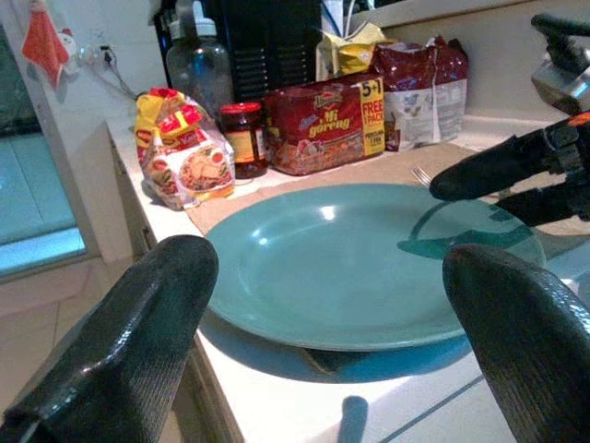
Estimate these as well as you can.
Question: From where this photo was taken, how far away is point [265, 113]?
Answer: Close to 53.6 cm.

Question: From where this photo was taken, how far away is point [443, 185]?
Answer: Close to 24.7 cm.

Question: From where this photo was taken, how far away is point [495, 395]?
Answer: Close to 8.1 cm.

Question: From where this photo was taken, how far away is point [483, 313]?
Answer: Close to 8.4 cm.

Question: From where this photo was taken, how far away is point [407, 424]?
Answer: Close to 21.2 cm.

Question: From where this photo was taken, how far away is point [395, 125]?
Answer: Close to 58.3 cm.

Question: For this image, determine the depth of point [442, 196].
Answer: Maybe 25.0 cm.

